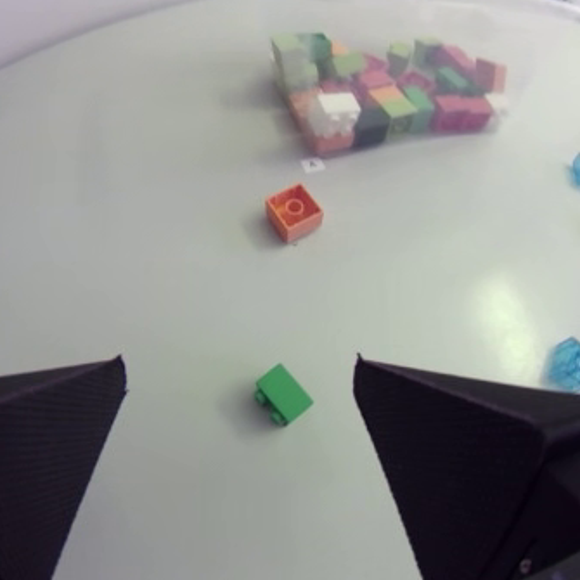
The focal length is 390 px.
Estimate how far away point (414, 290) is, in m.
0.271
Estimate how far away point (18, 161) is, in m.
0.368
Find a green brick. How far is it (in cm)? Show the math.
Location: (279, 392)
Edges: (264, 376), (298, 416)
Apparent size = √((298 - 264)² + (416 - 376)²) = 52 px
True size ≈ 3.0 cm
Depth = focal length × true size / apparent size = 390 × 3.0 / 52 = 22.5 cm
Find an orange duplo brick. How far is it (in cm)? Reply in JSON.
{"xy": [295, 215], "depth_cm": 28.2}
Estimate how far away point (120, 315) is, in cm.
28.1
